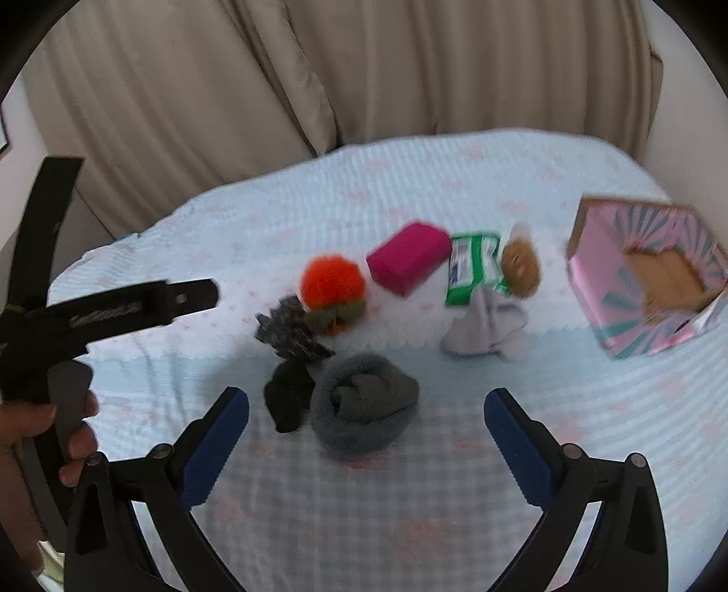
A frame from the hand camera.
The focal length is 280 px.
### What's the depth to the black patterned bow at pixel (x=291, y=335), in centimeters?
28.9 centimeters

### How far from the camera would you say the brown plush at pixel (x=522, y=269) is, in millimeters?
268 millimeters

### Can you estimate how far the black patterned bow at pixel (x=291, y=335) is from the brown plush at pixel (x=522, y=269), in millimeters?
259 millimeters

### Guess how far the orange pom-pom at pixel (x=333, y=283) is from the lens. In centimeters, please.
28.5 centimeters

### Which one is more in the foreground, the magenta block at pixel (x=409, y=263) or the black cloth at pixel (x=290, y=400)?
The black cloth

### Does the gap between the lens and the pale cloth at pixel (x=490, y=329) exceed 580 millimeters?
No

